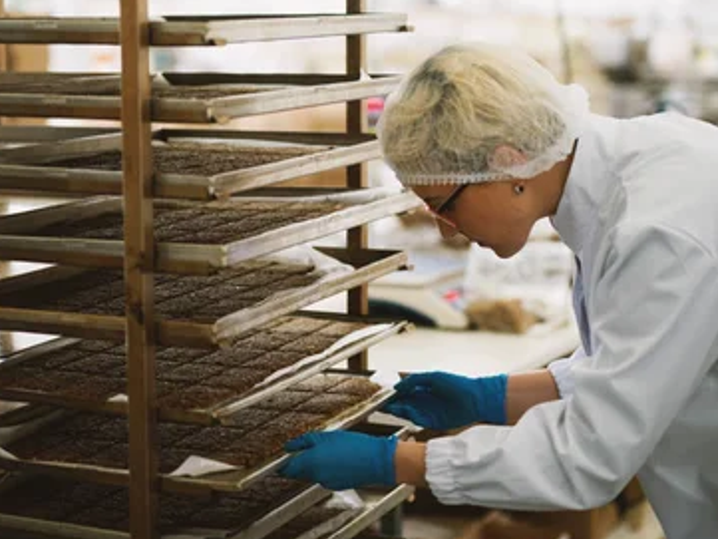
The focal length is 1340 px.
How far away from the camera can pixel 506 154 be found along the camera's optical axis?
1975mm

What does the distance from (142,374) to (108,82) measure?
53 centimetres

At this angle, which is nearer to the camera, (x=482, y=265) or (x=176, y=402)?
(x=176, y=402)

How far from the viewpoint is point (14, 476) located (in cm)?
203

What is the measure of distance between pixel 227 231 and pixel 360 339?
336 mm

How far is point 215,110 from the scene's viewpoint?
1606 millimetres

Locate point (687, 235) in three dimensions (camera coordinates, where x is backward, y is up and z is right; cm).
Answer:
(-187, 5, 45)

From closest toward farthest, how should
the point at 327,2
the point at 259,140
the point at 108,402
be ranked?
the point at 108,402 < the point at 259,140 < the point at 327,2

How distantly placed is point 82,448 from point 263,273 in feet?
1.40

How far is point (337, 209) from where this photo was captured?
2045 mm

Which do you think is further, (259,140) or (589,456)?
(259,140)

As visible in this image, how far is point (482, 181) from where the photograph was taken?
2.01 meters

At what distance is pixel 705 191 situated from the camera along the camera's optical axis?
1916mm

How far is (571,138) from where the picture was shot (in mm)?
2020

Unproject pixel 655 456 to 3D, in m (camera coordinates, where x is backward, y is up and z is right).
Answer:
(-2.07, -0.29, 0.45)

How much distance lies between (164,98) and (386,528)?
4.92 feet

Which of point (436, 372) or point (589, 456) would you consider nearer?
point (589, 456)

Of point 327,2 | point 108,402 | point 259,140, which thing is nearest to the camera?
point 108,402

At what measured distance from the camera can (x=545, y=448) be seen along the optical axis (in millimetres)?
1892

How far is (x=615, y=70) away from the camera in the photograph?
927 centimetres

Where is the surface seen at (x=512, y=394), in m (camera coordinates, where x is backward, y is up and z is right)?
(-2.42, -0.23, 0.27)

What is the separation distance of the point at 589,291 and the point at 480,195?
0.74ft

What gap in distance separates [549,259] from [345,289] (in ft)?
7.07
